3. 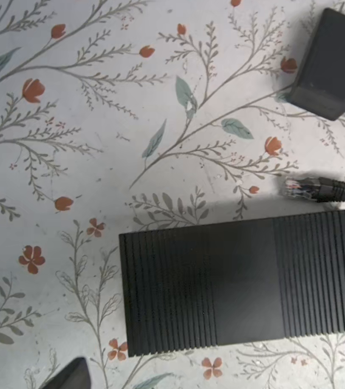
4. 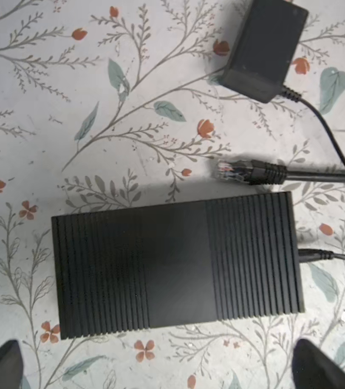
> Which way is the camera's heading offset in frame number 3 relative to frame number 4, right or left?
left
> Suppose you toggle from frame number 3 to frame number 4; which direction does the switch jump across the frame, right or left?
left
